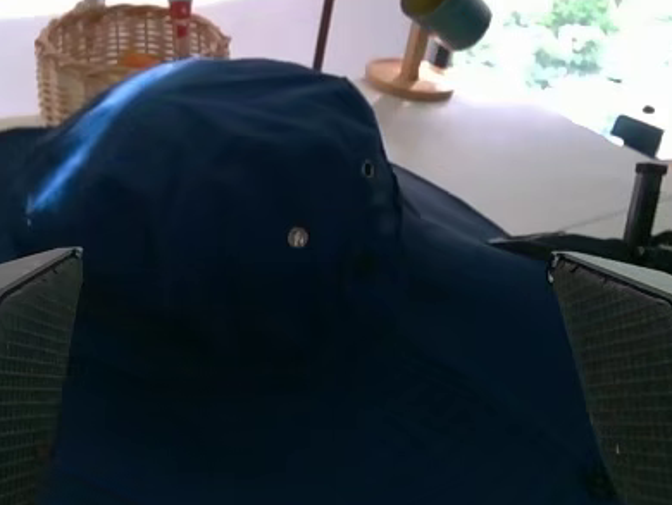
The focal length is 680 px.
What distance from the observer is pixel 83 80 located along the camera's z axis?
0.581 m

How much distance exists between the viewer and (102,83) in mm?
584

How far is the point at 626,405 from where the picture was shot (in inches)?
3.55

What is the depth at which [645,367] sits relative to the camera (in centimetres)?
8.6

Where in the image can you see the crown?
[221, 221]

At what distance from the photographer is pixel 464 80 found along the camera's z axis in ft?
3.110

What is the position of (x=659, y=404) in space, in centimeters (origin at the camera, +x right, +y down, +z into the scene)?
(3.7, 1.7, 8.3)

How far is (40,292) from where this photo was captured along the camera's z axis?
0.274 feet

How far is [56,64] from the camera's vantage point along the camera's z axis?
0.584 metres

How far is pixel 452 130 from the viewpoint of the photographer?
2.703ft
